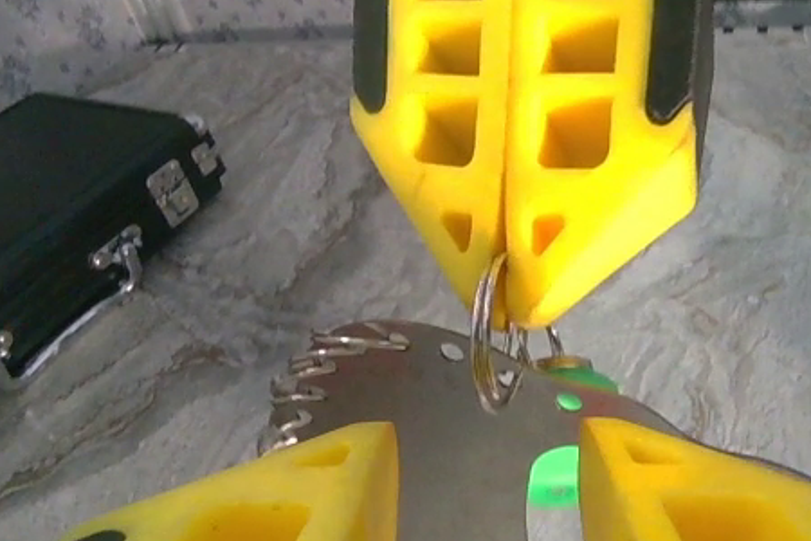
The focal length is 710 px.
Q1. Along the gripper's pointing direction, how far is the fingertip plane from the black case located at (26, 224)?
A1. The black case located at (26, 224) lies ahead of the gripper tips, along the gripper axis, by 296 millimetres.

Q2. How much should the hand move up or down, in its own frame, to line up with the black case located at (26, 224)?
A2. For the arm to point straight at the black case located at (26, 224), its up/down shift in the tool frame is 124 millimetres down.

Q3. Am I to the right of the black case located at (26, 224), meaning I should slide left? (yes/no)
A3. Yes.

